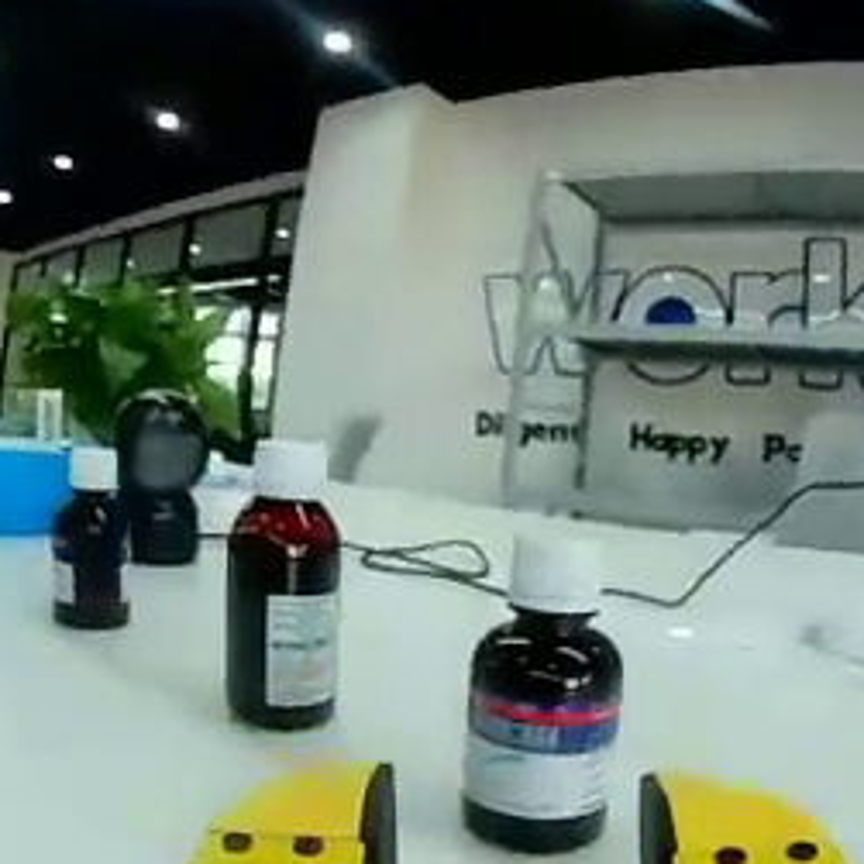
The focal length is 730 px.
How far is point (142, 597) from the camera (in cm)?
42.3
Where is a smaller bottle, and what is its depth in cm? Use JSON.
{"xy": [87, 524], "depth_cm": 33.6}
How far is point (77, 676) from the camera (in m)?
0.27
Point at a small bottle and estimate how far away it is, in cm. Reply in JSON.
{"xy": [549, 669], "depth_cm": 20.0}
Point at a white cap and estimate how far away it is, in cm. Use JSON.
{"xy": [555, 573], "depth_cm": 20.8}
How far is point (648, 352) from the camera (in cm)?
277.8
